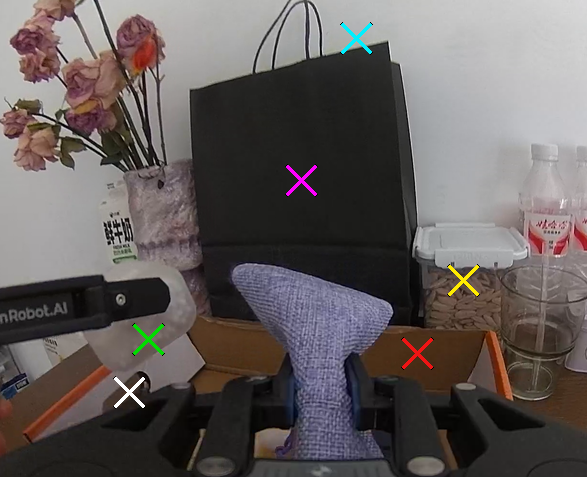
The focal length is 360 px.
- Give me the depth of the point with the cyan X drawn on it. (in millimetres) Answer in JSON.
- {"estimate_mm": 400}
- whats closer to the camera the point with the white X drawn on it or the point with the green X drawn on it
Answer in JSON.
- {"estimate": "point with the green X drawn on it"}
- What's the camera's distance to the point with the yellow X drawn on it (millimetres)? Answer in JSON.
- {"estimate_mm": 317}
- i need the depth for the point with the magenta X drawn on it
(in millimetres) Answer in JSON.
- {"estimate_mm": 366}
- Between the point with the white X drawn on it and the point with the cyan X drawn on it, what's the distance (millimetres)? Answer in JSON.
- {"estimate_mm": 473}
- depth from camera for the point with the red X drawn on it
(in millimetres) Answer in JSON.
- {"estimate_mm": 286}
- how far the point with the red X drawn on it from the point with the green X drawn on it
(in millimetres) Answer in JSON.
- {"estimate_mm": 225}
